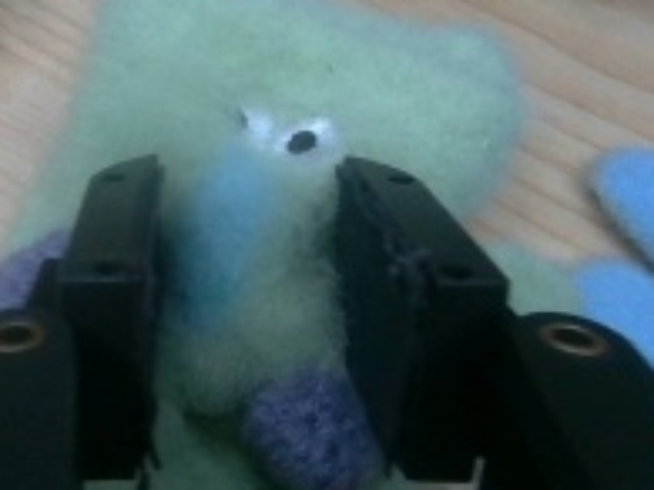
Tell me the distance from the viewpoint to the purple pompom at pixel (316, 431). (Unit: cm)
Around 8.3 centimeters.

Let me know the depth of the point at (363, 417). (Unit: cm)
Around 8.4 centimeters.

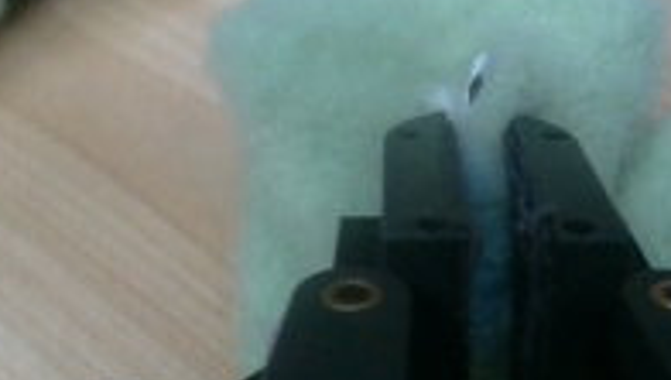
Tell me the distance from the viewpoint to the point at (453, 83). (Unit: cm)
Around 9.3 centimeters.

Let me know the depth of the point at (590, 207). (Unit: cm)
Around 7.1 centimeters.

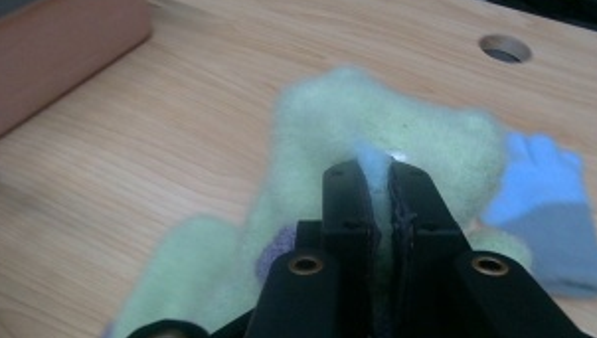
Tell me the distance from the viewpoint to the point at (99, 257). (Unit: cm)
Around 24.2 centimeters.

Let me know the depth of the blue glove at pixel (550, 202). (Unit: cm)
Around 25.4 centimeters.

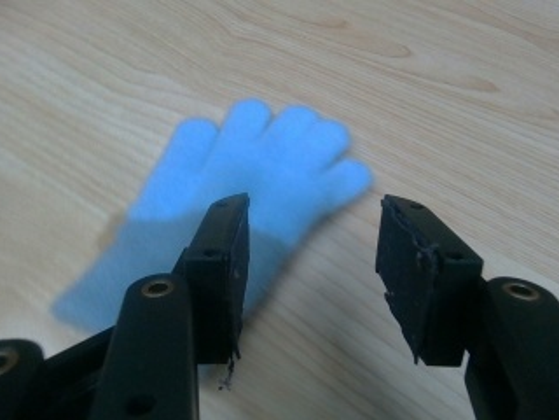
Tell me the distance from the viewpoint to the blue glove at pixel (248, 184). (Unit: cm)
Around 15.6 centimeters.

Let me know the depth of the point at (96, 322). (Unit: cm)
Around 11.8 centimeters.

